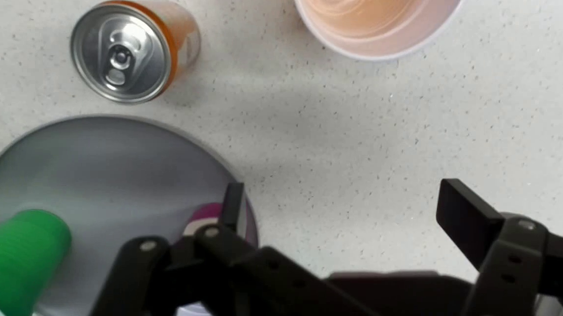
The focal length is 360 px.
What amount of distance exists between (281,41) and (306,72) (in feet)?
0.110

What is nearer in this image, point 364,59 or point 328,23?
point 364,59

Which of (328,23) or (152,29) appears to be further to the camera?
(328,23)

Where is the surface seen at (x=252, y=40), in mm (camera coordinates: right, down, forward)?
(-24, -96, 294)

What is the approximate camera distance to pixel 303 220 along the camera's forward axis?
364 mm

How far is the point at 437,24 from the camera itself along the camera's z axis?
0.662ft

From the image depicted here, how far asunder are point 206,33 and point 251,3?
4.2 centimetres

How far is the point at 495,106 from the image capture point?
33.1 centimetres

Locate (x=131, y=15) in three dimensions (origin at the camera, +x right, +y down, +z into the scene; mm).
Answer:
(-79, -74, 187)

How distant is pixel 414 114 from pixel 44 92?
0.319 meters

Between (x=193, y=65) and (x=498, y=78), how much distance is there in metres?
0.264

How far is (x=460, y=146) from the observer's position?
0.344m

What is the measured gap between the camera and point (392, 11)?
0.876ft

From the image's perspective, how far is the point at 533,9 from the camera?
30.0 cm

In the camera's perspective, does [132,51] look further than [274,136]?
No

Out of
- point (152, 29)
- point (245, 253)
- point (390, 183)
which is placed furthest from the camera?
point (390, 183)

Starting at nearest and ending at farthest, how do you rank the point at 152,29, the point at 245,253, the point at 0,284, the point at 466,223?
the point at 245,253 → the point at 466,223 → the point at 152,29 → the point at 0,284

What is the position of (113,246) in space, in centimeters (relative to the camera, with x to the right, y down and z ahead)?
(-16.8, 8.9, 35.7)

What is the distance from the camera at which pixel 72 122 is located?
30.6 cm

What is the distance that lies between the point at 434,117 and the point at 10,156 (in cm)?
37.9

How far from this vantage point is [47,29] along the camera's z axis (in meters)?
0.278

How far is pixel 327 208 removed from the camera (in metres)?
0.360

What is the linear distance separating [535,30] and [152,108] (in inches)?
12.98
